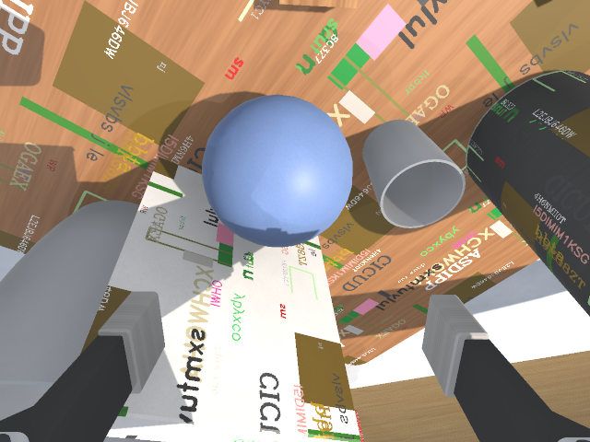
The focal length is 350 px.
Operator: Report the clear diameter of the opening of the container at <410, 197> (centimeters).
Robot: 3.7
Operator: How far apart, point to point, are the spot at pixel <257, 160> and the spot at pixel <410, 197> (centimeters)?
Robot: 10.0
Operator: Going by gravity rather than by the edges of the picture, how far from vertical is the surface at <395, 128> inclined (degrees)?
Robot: 4
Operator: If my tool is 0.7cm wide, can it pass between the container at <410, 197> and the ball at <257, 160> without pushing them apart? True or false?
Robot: True
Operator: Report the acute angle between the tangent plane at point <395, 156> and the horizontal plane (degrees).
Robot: 87
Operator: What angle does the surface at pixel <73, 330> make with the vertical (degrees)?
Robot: 1
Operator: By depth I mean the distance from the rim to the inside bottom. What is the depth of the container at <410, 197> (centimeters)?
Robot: 4.4
